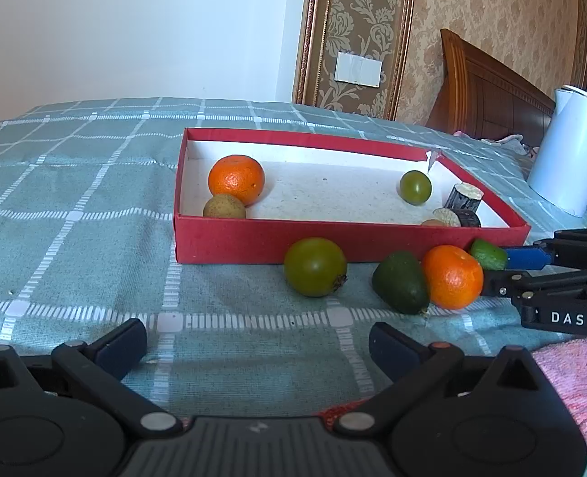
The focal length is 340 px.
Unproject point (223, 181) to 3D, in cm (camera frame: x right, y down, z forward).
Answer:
(-5.1, -4.2, 24.3)

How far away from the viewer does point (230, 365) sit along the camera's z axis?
144 millimetres

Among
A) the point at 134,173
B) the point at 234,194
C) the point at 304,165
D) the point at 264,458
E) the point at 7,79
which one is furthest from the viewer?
the point at 7,79

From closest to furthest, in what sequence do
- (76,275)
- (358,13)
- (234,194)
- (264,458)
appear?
(264,458)
(76,275)
(234,194)
(358,13)

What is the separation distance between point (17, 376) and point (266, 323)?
0.410 feet

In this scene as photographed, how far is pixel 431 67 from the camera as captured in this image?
111.7cm

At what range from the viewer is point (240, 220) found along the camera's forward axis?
186mm

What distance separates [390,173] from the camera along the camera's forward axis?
0.397 meters

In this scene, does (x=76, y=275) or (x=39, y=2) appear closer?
(x=76, y=275)

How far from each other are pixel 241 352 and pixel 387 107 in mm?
1084

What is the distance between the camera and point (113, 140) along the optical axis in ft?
1.205

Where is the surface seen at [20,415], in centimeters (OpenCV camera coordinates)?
(-5.5, 3.7, 4.5)

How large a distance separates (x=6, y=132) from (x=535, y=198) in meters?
0.907

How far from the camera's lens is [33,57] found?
0.563 metres

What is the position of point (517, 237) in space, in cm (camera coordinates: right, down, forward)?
(20.6, -0.2, 26.1)

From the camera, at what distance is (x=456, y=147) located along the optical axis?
0.656 m

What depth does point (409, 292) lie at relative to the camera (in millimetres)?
183

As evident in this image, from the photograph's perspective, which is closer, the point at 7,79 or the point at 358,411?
the point at 358,411

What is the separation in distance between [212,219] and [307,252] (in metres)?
0.054

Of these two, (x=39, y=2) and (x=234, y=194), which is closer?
(x=234, y=194)

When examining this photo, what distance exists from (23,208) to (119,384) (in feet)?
0.793

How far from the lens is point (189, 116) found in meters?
0.494

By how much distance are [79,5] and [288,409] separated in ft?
3.033
